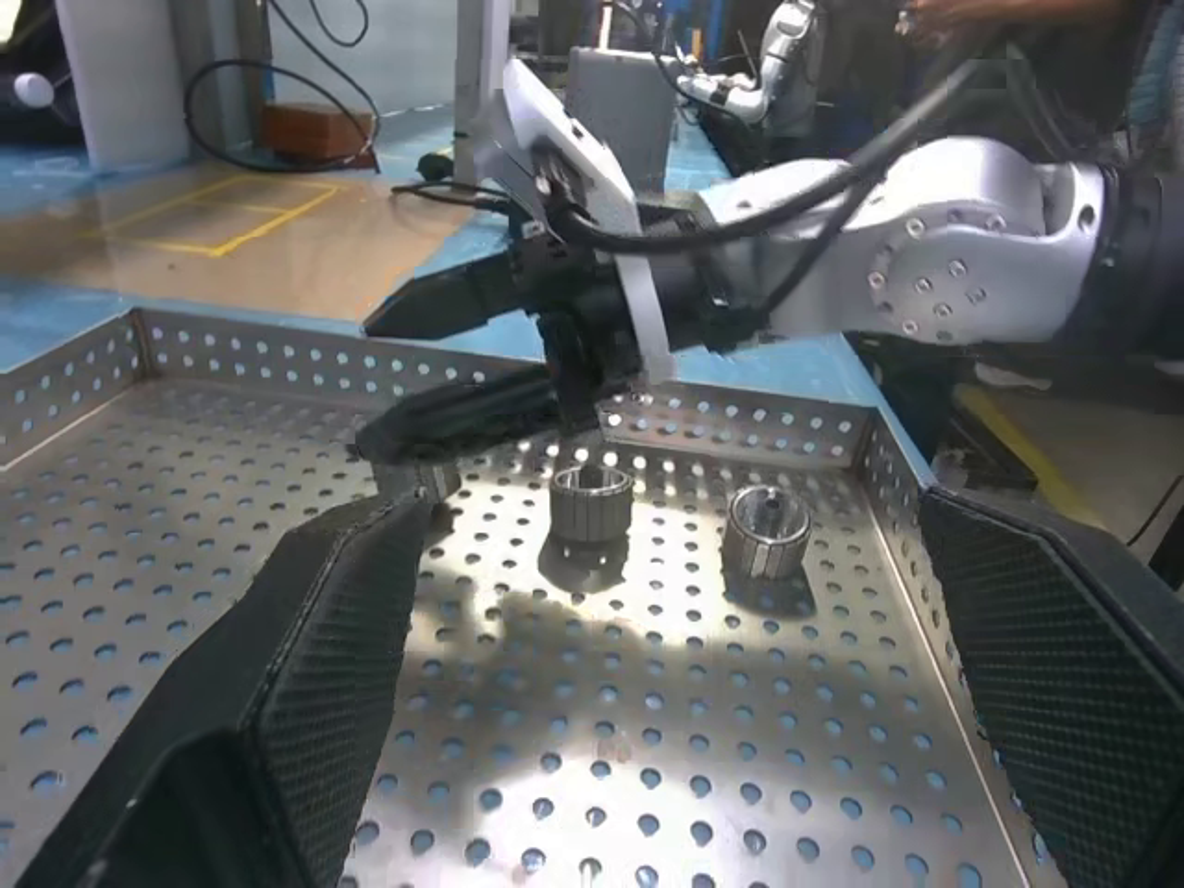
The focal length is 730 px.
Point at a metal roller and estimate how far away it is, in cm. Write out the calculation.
Position in the image: (766, 535)
Edge pixels: (759, 577), (774, 487)
Span in the image = √((774 − 759)² + (577 − 487)²) = 91 px
True span ≈ 3.8 cm
Distance from the camera = focal length × true span / span in the image = 730 × 3.8 / 91 = 30.5 cm
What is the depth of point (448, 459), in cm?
28.8
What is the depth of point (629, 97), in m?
0.788
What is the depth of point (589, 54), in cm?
76.8
